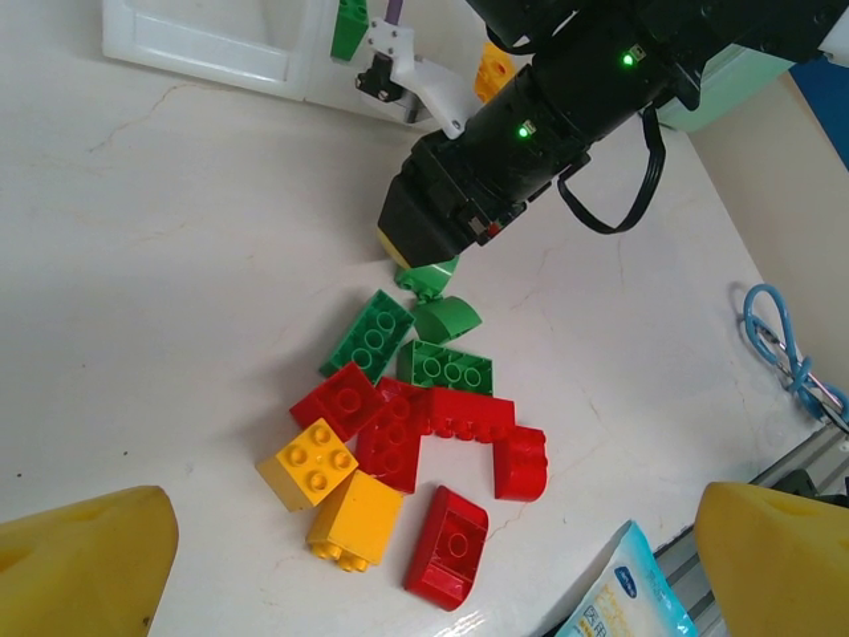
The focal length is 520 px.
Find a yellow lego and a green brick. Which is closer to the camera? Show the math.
Yellow lego: pixel (316, 461), depth ~ 25.5 cm
Green brick: pixel (346, 49), depth ~ 41.8 cm
Depths: 25.5 < 41.8
Closer to the camera: yellow lego
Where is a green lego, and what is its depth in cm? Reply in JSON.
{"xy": [426, 364], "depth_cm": 33.7}
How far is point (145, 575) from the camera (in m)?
0.09
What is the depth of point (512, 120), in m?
0.27
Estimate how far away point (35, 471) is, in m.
0.23
